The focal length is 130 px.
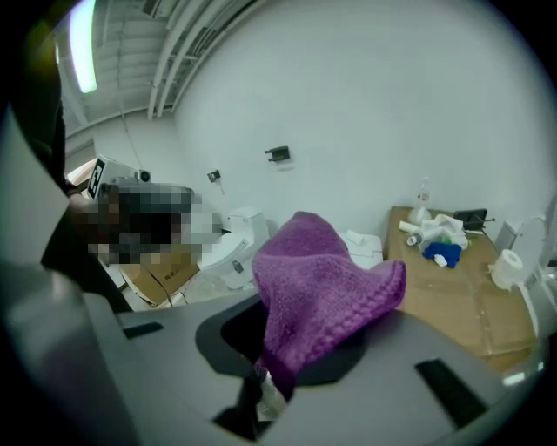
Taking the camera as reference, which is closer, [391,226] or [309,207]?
[391,226]

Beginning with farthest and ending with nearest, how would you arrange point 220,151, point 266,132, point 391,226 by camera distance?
point 220,151 > point 266,132 > point 391,226

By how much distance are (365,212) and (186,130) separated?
258.4cm

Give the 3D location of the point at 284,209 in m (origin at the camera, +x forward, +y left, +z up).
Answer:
(1.232, -0.023, 0.125)

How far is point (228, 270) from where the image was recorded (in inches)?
40.02

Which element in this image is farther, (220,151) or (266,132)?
(220,151)

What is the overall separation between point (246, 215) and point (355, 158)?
94.1 cm

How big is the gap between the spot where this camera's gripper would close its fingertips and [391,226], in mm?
781

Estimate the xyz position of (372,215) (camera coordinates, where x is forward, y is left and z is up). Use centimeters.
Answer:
(79.0, -61.3, 4.8)

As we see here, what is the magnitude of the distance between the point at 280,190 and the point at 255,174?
31.5 centimetres

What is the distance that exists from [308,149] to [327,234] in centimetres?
91.1

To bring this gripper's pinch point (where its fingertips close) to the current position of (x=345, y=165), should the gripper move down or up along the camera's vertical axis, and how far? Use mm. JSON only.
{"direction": "up", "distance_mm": 415}

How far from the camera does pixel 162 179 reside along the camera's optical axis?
169.4 centimetres

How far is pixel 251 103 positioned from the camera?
2.783 feet

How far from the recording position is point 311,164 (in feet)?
2.88

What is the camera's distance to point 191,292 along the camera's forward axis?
1.21m

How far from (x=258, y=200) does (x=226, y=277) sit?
0.83 m

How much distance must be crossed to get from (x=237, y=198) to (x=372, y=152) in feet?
4.71

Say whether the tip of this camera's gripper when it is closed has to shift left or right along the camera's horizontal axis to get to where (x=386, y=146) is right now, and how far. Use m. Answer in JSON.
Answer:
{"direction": "right", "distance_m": 0.597}

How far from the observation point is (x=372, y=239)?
26.58 inches

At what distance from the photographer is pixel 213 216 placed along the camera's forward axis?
6.749 ft

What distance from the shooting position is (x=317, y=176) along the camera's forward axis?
2.940ft

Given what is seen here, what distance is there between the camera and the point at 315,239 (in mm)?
93

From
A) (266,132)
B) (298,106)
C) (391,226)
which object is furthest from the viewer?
(266,132)

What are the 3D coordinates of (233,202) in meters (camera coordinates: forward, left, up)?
(1.656, 0.631, 0.265)

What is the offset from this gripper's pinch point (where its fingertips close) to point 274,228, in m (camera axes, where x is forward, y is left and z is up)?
(1.341, 0.072, -0.013)

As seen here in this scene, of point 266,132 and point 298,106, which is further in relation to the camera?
point 266,132
